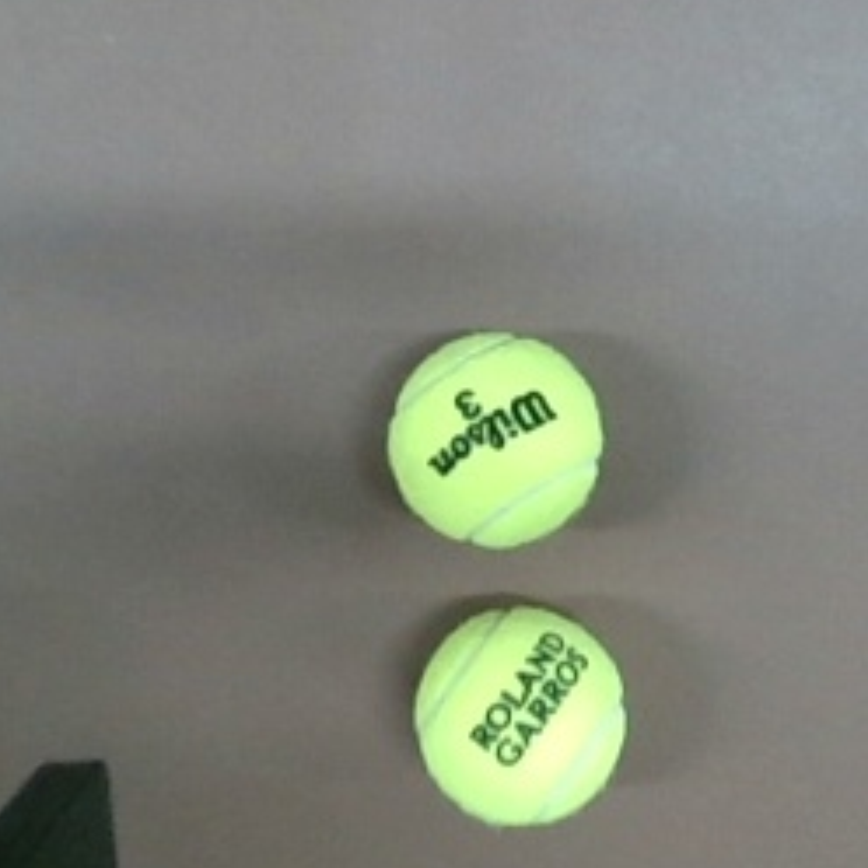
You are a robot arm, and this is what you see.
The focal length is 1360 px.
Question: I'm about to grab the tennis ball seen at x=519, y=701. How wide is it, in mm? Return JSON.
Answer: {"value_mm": 68}

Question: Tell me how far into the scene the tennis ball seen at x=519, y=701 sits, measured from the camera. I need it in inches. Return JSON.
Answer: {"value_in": 16.7}

